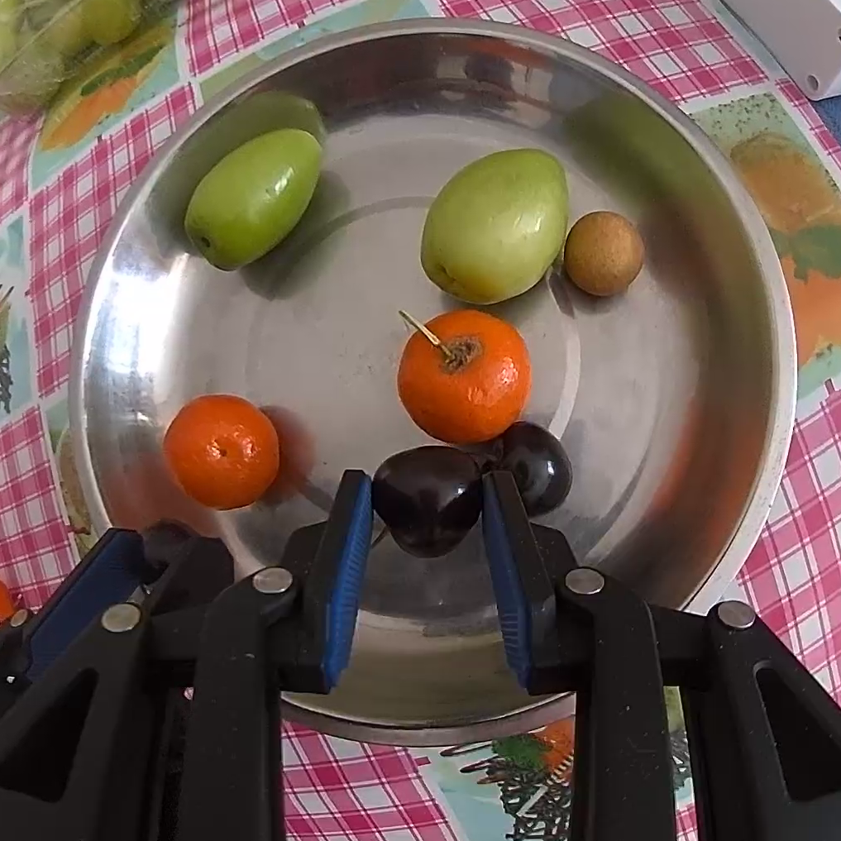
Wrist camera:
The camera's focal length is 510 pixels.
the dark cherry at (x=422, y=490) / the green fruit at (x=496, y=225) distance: 0.07 m
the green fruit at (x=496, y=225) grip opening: 0.04 m
